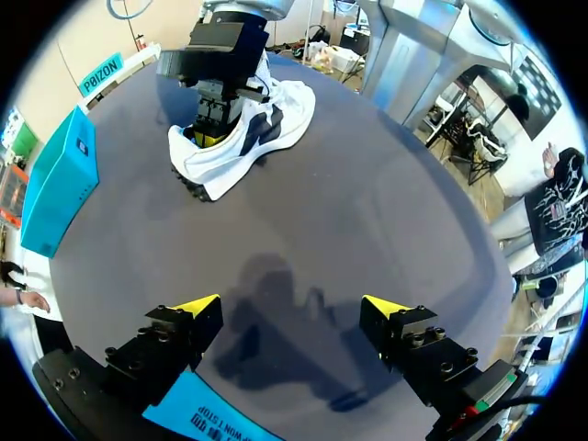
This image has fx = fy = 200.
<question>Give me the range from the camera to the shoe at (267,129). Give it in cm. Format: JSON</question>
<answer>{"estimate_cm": 25.9}</answer>
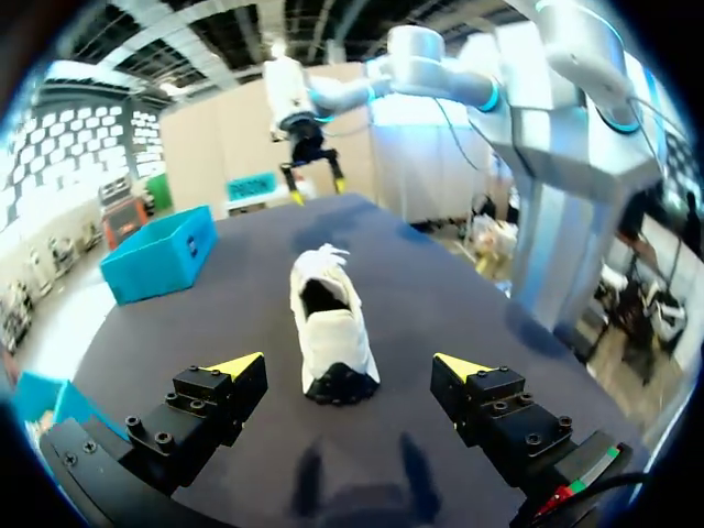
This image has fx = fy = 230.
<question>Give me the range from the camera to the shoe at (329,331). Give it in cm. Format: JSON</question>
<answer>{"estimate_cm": 19.6}</answer>
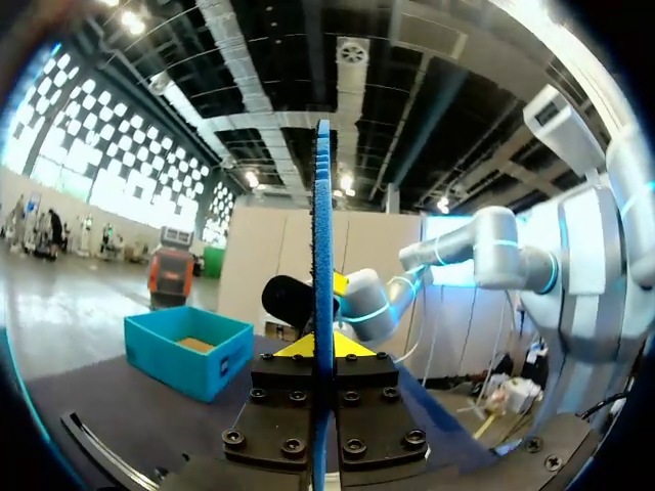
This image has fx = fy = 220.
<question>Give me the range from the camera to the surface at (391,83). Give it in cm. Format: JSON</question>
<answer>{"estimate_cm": 333.8}</answer>
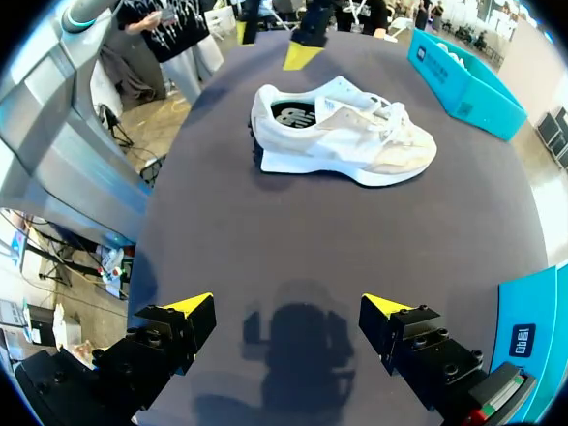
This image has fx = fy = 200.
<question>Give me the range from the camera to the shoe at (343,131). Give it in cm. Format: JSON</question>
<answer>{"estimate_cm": 22.7}</answer>
